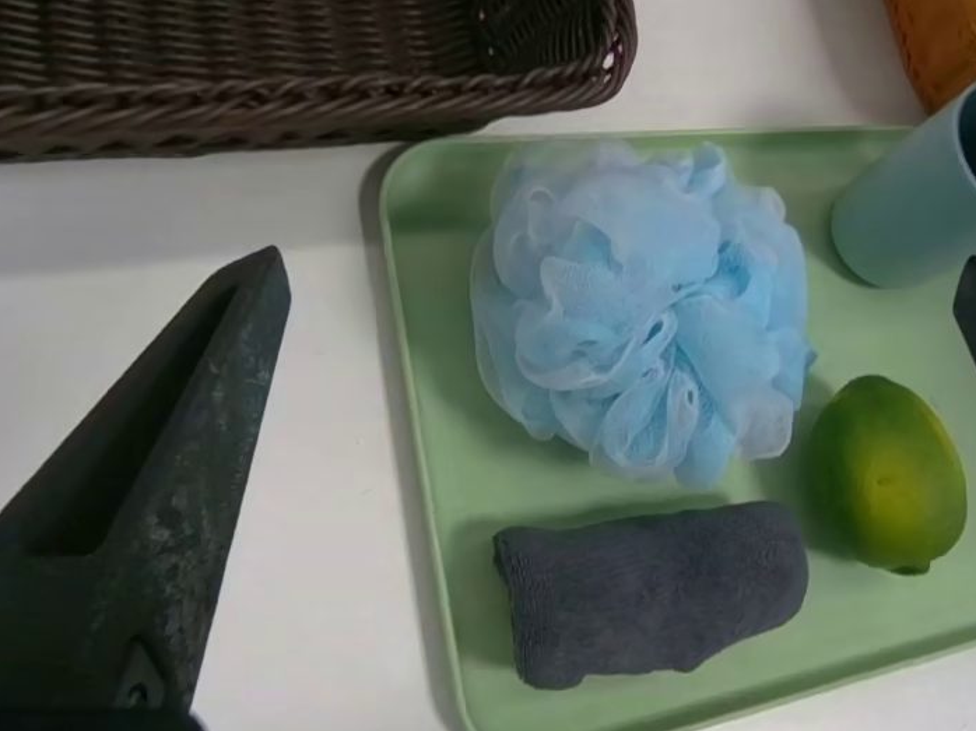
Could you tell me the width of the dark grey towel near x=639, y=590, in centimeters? 5.6 cm
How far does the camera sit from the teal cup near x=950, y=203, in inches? 15.3 in
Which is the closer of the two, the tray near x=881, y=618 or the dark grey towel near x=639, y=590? the dark grey towel
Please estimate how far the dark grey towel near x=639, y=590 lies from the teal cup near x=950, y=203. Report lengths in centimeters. 21.2 cm
